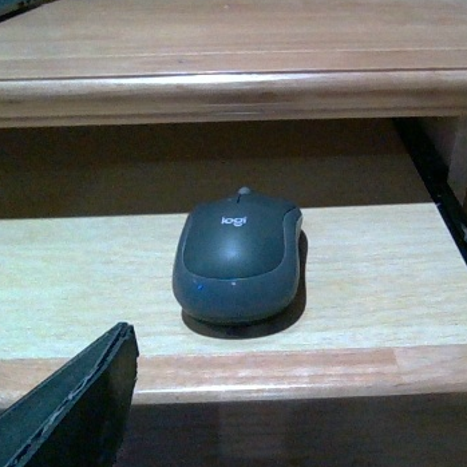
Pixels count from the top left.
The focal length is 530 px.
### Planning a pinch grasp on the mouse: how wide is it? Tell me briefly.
The width across the mouse works out to 55 mm.

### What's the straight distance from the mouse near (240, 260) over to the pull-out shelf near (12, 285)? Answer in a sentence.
Between the mouse and the pull-out shelf, the distance is 124 mm.

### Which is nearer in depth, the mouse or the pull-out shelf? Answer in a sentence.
In the depth comparison of the mouse and the pull-out shelf, the closer one is the mouse.

